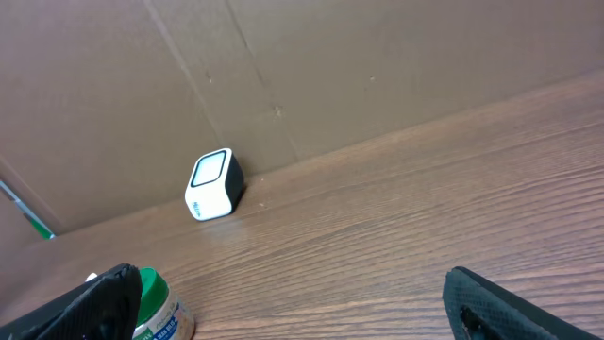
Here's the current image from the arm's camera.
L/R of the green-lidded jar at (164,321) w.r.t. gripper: Left
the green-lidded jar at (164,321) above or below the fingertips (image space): Below
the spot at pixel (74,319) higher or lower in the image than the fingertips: Lower
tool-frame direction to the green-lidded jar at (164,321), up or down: Down
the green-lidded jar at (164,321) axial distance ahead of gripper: 14.5 cm
